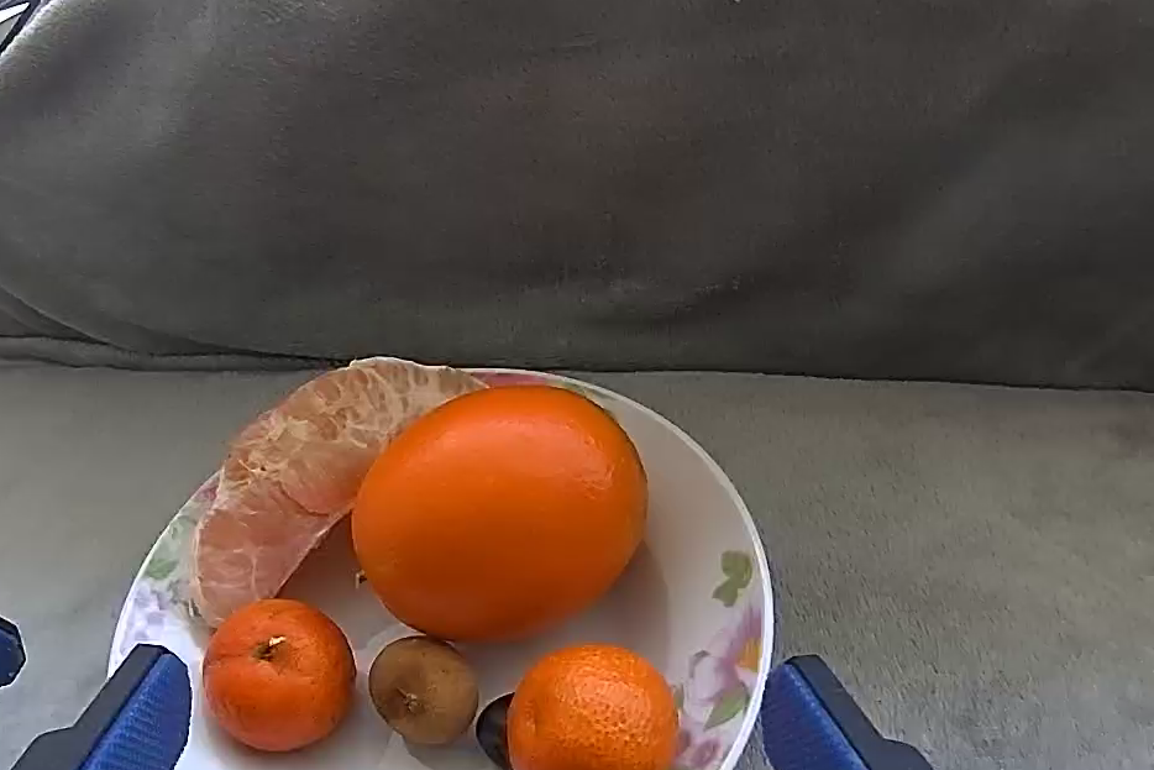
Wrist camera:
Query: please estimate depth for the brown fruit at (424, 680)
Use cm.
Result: 17.8
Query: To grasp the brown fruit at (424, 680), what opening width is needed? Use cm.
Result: 2.9
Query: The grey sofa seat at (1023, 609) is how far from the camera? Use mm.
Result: 174
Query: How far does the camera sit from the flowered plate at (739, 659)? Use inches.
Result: 6.4
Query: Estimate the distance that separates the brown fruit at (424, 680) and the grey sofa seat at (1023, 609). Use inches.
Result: 6.7
